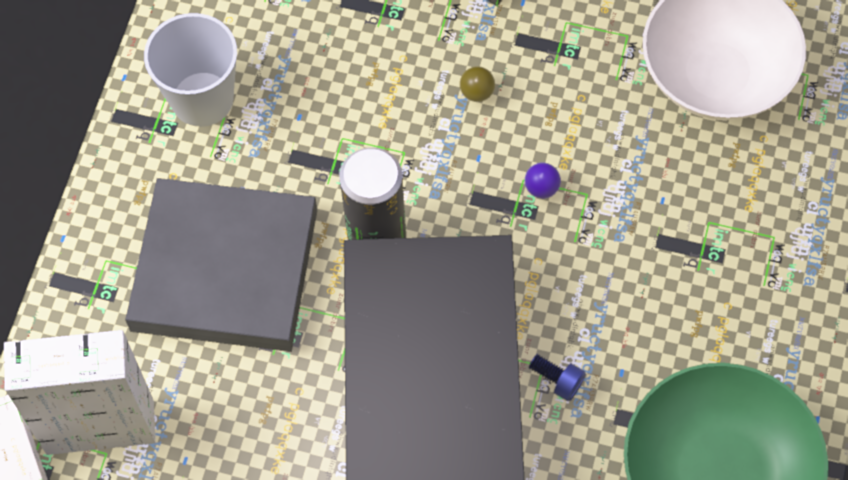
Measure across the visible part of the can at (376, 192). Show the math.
Actual span ≈ 5.1 cm
Edges: (342, 195), (403, 191)
Span in the image = √((403 - 342)² + (195 - 191)²) = 61 px
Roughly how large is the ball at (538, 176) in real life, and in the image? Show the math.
Actual span ≈ 3.2 cm
Edges: (530, 168), (555, 193)
Span in the image = √((555 - 530)² + (193 - 168)²) = 35 px
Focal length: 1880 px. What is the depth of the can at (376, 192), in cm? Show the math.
Depth = focal length · actual span / span in the image = 1880 · 5.1 / 61 = 157.2 cm
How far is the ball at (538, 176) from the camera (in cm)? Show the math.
Depth = focal length · actual span / span in the image = 1880 · 3.2 / 35 = 171.9 cm
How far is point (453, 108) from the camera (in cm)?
175.5
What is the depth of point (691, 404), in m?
1.62
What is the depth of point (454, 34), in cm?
178.8
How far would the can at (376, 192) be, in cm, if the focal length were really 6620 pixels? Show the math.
Depth = focal length · actual span / span in the image = 6620 · 5.1 / 61 = 553.5 cm
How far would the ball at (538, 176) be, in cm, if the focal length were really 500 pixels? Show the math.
Depth = focal length · actual span / span in the image = 500 · 3.2 / 35 = 45.7 cm
